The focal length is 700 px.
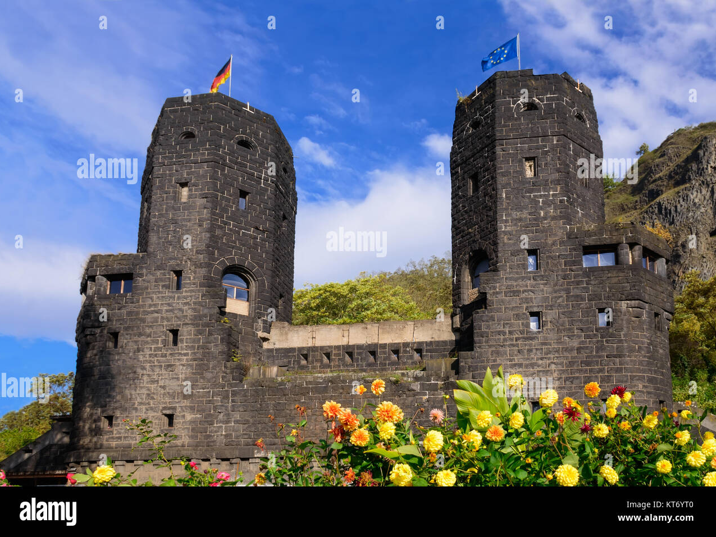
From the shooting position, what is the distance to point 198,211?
23.2m

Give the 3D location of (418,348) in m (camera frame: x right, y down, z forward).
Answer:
(1.93, 2.57, 22.47)

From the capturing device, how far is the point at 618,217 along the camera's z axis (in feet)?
204

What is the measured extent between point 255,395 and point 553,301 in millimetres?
9214

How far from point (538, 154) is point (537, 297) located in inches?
179

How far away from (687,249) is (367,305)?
26547 mm

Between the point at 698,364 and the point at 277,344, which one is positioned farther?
the point at 698,364

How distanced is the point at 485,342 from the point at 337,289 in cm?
2003

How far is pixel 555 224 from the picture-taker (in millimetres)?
20512

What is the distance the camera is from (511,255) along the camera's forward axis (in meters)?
20.6

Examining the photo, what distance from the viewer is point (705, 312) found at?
3432cm

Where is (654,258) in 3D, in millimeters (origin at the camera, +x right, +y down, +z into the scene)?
(8880, -311, 20940)

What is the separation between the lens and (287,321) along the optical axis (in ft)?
86.4

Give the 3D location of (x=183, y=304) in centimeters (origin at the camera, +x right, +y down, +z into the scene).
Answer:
(-559, 114, 2241)

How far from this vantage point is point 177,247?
2299 cm

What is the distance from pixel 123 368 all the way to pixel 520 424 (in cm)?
1920

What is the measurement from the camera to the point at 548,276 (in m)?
20.0

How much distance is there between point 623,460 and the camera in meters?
5.40

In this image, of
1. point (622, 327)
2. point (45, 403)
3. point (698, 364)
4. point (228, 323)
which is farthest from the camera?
point (45, 403)

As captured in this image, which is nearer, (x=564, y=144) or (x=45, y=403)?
(x=564, y=144)

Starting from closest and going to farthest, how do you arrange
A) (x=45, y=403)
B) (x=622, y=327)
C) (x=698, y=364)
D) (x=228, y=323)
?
(x=622, y=327) → (x=228, y=323) → (x=698, y=364) → (x=45, y=403)

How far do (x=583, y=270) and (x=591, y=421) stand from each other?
14.5 meters

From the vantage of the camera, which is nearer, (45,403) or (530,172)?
(530,172)
